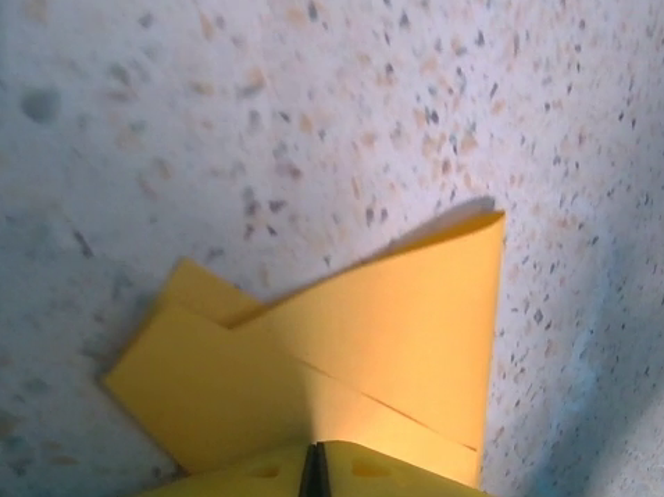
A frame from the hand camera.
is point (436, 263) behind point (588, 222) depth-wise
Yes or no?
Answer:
No.
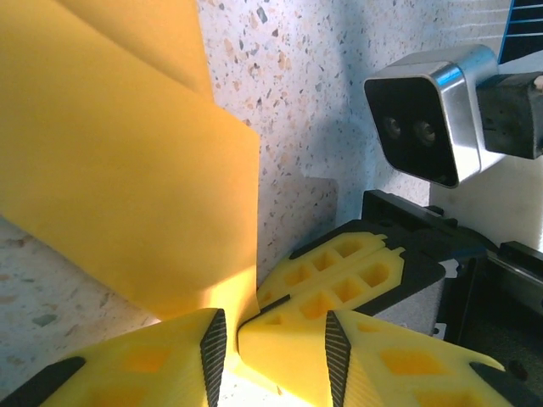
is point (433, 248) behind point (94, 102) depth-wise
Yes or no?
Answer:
Yes.
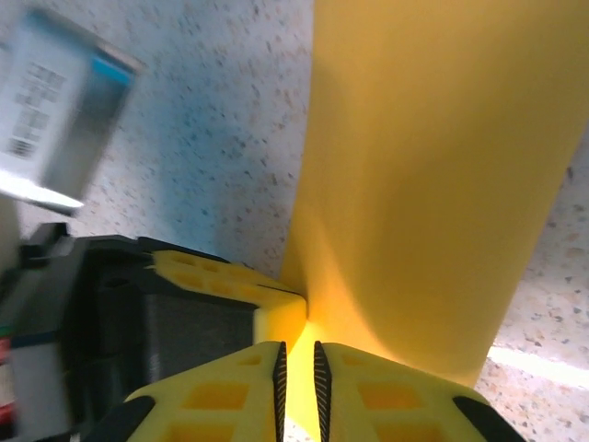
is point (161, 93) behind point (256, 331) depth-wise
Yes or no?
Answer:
Yes.
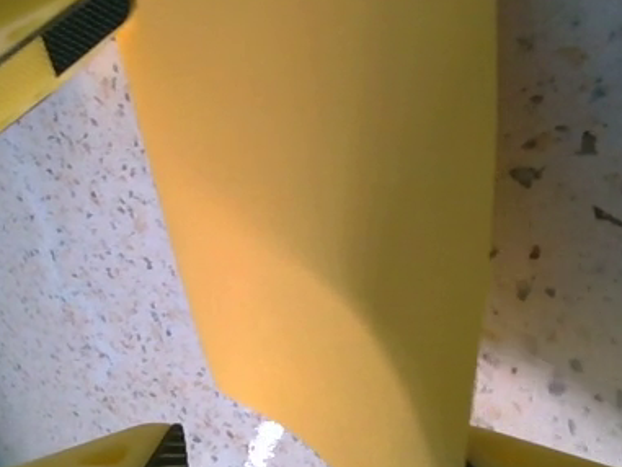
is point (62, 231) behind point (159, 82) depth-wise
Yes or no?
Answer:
Yes.
